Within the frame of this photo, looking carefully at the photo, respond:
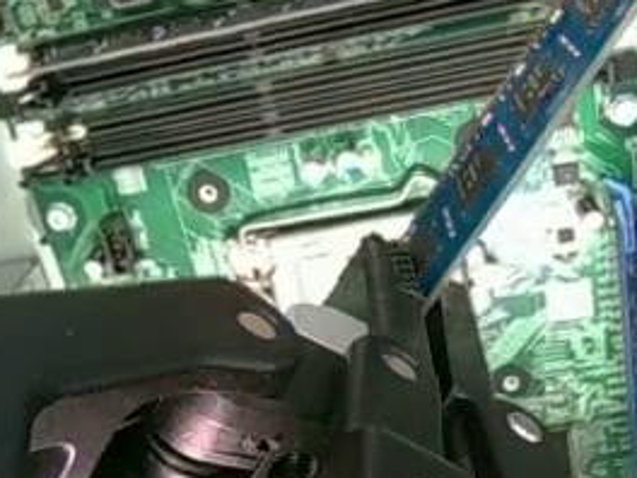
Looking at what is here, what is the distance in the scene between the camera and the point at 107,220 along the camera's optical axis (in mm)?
270

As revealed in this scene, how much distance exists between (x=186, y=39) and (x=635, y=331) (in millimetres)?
144

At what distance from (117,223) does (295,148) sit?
0.178ft

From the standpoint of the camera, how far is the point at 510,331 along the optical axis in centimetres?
28.1

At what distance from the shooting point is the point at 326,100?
258 millimetres

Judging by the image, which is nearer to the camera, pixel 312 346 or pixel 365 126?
pixel 312 346

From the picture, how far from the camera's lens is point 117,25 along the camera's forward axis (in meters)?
0.26

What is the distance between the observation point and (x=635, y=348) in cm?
26.9

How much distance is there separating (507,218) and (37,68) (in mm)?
129

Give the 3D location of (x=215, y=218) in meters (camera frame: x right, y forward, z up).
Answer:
(-0.029, 0.275, 0.005)

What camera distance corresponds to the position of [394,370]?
0.13m

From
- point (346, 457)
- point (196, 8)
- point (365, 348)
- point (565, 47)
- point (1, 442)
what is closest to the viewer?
point (1, 442)

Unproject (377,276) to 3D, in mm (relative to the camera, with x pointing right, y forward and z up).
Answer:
(10, 155, -6)

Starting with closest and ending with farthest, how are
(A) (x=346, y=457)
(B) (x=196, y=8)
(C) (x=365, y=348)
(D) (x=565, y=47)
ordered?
1. (A) (x=346, y=457)
2. (C) (x=365, y=348)
3. (D) (x=565, y=47)
4. (B) (x=196, y=8)

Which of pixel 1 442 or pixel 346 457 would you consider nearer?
pixel 1 442

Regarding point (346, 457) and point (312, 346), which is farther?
point (312, 346)

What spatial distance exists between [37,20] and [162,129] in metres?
0.04

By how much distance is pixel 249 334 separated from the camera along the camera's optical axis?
11.5 centimetres

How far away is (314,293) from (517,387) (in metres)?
0.07

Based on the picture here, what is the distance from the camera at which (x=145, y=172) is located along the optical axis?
0.27m

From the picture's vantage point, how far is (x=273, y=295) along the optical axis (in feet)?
0.91

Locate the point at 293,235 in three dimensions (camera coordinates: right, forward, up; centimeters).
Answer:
(-0.7, 27.0, 0.0)
